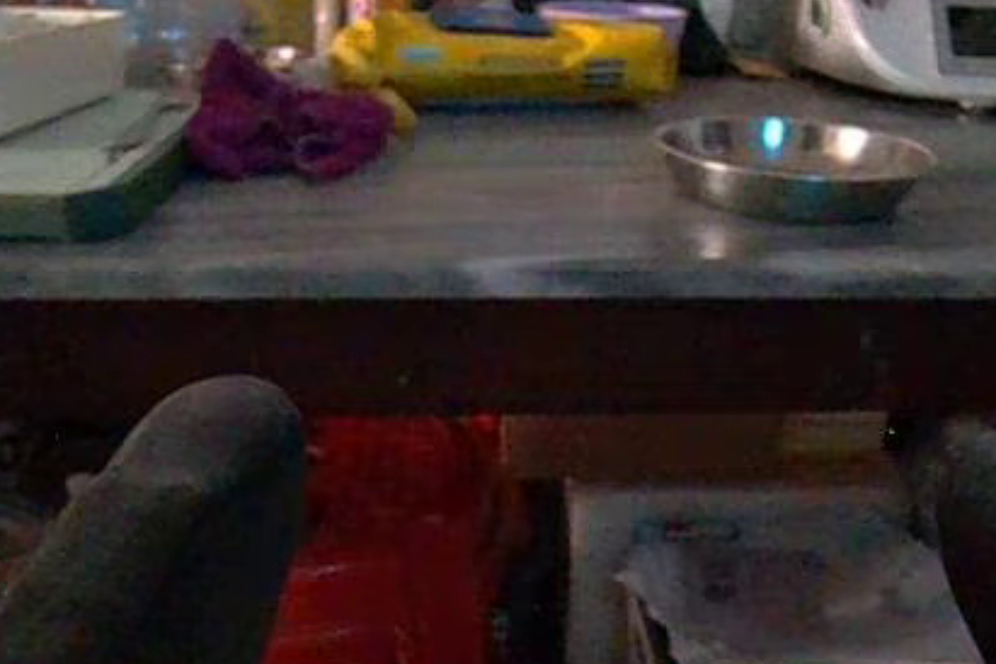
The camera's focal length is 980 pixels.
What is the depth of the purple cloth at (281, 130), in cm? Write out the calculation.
Actual size ≈ 10.8 cm
Edges: (198, 99), (369, 163)
Size in pixels = sqrt((369 - 198)^2 + (163 - 99)^2) = 183 px
Distance from the camera = focal length * actual size / size in pixels = 980 * 10.8 / 183 = 57.8 cm
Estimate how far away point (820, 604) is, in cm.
93.8
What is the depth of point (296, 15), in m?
0.942
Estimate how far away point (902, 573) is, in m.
0.969
